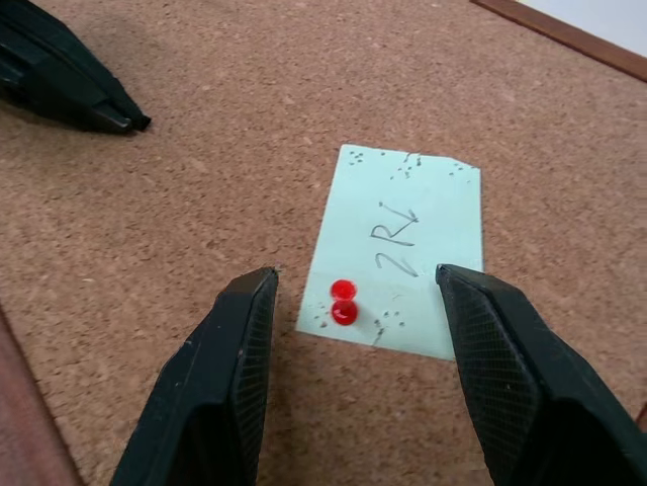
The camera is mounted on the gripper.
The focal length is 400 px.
Prompt: Pixel (604, 233) is it farther from camera than pixel (93, 409)?
Response: yes

Prompt: does pixel (485, 219) sit closer to the lens than pixel (81, 400) does
Response: no

Prompt: Compute the norm of the vector from the red pushpin at (344, 313) to pixel (604, 233). [mm]
Response: 94 millimetres

Prompt: What is the direct line distance between the green note at (405, 247) and pixel (552, 45), in mm?
Response: 159 millimetres

Prompt: Identify whichever of the green note at (405, 247) and pixel (552, 45) lies farther from the camera.
Response: pixel (552, 45)

